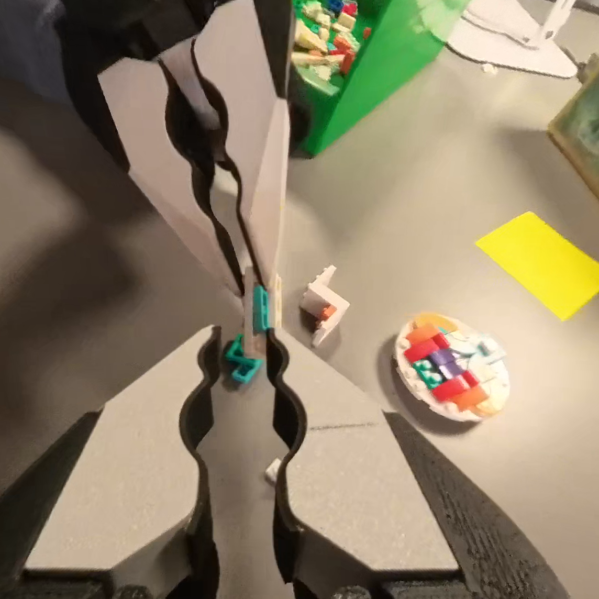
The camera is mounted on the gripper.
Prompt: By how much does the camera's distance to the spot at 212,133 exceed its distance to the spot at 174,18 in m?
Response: Around 0.039 m, I think.

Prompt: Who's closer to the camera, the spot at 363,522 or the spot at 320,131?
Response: I'd say the spot at 363,522.

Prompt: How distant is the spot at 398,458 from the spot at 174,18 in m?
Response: Approximately 0.178 m.

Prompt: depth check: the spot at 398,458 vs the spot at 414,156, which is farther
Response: I think the spot at 414,156.

